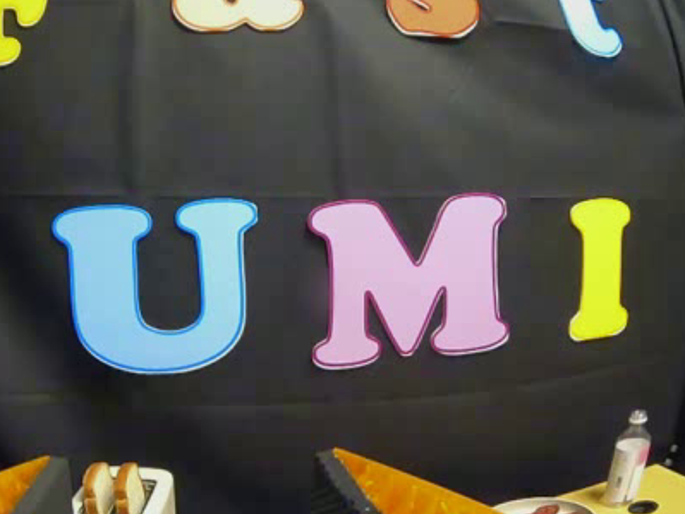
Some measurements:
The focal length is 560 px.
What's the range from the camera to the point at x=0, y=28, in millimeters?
792 millimeters.
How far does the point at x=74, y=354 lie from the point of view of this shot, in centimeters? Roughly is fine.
82 centimeters.
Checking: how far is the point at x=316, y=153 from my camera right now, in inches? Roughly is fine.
37 inches.
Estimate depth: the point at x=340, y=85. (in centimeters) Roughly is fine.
95 centimeters.
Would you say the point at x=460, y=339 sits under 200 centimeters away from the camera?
Yes.
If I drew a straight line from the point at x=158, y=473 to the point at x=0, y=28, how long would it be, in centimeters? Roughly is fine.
95 centimeters.
